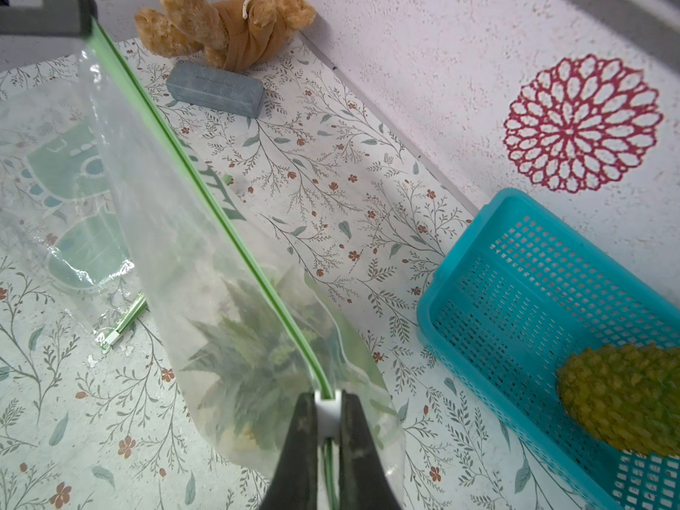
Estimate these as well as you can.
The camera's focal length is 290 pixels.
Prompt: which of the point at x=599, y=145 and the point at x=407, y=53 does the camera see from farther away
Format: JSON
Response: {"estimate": "point at x=407, y=53"}

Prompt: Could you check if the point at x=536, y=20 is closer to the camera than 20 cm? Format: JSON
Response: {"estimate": false}

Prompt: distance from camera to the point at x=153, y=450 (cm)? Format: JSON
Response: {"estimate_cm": 31.2}

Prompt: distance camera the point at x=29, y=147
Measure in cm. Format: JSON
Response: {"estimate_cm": 42.0}

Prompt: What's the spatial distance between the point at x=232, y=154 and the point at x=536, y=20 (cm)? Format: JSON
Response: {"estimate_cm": 47.2}

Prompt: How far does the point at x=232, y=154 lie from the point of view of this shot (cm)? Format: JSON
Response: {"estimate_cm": 49.2}

